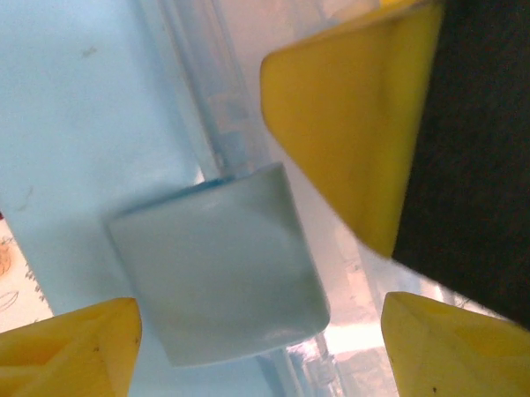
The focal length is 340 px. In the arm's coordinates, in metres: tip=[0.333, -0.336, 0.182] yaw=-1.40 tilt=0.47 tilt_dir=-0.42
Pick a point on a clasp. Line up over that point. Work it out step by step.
Clasp: at (217, 269)
Where the gripper would land: (261, 311)
Error right in the picture ≈ -0.011 m
Error up in the picture ≈ 0.012 m
Picture right, in the arm's axes = (cos(yaw), sin(yaw)) = (cos(-1.40), sin(-1.40)) = (0.170, -0.985)
Picture up, in the arm's axes = (-sin(yaw), cos(yaw)) = (0.985, 0.170)
Move = error right × picture right + error up × picture up = -0.011 × (0.170, -0.985) + 0.012 × (0.985, 0.170) = (0.010, 0.013) m
Target = tip + move = (0.333, -0.336) + (0.010, 0.013) = (0.343, -0.323) m
Distance to move = √(0.010² + 0.013²) = 0.016 m
Lined up before moving (within 0.02 m)? 0.016 < 0.02, so yes
